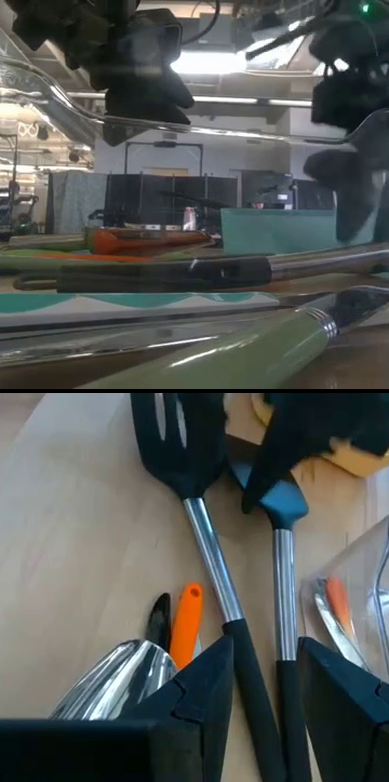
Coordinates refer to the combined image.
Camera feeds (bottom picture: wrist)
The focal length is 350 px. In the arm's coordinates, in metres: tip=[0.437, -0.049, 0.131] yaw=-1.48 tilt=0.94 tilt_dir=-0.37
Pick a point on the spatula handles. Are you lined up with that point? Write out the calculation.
Spatula handles: pixel (255, 685)
Where the gripper would land if lowered straight down: (136, 707)
Offset right in the picture ≈ 0.079 m
Offset up in the picture ≈ 0.019 m
Picture right, in the arm's axes = (cos(yaw), sin(yaw)) = (cos(-1.48), sin(-1.48)) = (0.091, -0.996)
Picture up, in the arm's axes = (-sin(yaw), cos(yaw)) = (0.996, 0.091)
Move = offset right · picture right + offset up · picture up = 0.079 · (0.091, -0.996) + 0.019 · (0.996, 0.091) = (0.026, -0.077) m
New position = tip + move = (0.437, -0.049) + (0.026, -0.077) = (0.463, -0.126) m
Length of the move = √(0.026² + (-0.077)²) = 0.081 m
Lined up (within 0.02 m)? 0.081 ≥ 0.02, so no
